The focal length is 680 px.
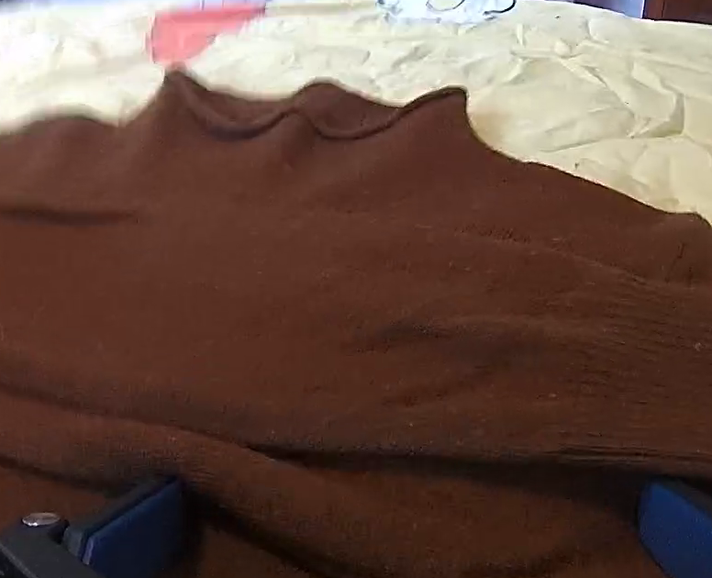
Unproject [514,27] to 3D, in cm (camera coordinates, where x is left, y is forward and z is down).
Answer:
(-10.0, 41.6, -17.3)

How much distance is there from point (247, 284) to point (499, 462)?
0.298ft

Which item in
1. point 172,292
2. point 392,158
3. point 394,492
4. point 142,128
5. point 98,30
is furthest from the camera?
point 98,30

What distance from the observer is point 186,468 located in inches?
5.52

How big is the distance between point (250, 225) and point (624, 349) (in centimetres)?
12.3

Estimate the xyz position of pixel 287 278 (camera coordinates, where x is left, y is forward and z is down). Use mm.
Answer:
(20, 195, -3)

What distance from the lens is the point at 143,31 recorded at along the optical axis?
0.464 meters

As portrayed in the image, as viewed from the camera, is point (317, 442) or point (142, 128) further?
point (142, 128)

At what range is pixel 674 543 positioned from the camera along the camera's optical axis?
104mm

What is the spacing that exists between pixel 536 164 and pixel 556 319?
95 millimetres

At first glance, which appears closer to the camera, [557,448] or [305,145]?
[557,448]

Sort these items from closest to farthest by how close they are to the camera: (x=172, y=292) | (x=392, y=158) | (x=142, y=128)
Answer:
1. (x=172, y=292)
2. (x=392, y=158)
3. (x=142, y=128)

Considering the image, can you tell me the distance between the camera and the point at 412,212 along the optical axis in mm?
221

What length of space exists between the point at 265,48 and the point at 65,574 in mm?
376

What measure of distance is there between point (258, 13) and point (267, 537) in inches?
17.15

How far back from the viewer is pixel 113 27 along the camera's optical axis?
1.599 ft

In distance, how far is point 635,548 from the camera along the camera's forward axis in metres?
0.119

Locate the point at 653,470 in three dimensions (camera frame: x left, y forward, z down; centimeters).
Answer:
(-6.0, 12.6, 3.7)

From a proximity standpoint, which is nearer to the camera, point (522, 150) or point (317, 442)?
point (317, 442)

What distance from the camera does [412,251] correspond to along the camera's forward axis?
0.652 ft

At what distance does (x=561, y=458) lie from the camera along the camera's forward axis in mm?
132

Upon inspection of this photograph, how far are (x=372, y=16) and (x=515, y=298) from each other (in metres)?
0.331

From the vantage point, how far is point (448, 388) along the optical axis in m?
0.155
